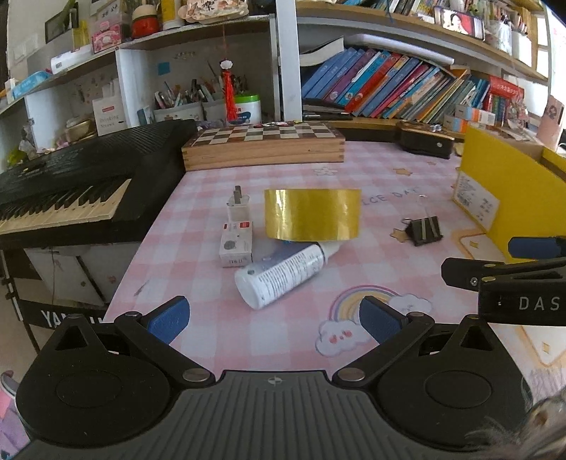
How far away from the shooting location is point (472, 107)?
571 millimetres

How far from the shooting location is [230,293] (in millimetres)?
220

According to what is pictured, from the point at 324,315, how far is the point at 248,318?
58 mm

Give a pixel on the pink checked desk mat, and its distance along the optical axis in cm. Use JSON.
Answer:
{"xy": [219, 184], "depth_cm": 39.9}

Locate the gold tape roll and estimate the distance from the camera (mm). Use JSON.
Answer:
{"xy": [311, 215], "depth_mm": 214}

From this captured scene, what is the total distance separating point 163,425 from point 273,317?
0.161 m

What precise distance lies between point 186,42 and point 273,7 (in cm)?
37.2

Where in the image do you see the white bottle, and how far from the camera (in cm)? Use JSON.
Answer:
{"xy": [281, 274], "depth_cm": 19.7}

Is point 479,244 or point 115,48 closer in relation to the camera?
point 479,244

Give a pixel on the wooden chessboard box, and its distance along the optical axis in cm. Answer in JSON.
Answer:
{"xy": [263, 145], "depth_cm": 43.2}

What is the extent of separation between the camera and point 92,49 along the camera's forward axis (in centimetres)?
45.9

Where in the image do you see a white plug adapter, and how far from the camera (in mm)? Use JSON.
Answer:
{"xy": [237, 209], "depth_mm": 285}

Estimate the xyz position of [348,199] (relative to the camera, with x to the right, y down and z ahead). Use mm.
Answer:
(65, -31, 219)

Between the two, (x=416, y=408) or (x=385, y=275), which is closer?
(x=416, y=408)

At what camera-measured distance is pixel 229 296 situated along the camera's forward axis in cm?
21.8

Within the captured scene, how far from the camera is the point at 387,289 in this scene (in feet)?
0.696

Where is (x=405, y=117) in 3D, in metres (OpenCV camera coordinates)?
(0.365, -0.326, 0.616)

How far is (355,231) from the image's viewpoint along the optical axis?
9.02 inches

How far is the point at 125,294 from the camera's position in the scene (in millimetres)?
220

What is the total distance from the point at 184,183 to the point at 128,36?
475 mm

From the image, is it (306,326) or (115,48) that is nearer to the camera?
(306,326)

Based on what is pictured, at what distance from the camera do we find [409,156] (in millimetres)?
487

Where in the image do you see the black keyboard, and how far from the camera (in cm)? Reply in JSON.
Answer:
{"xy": [67, 187], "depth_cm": 40.8}
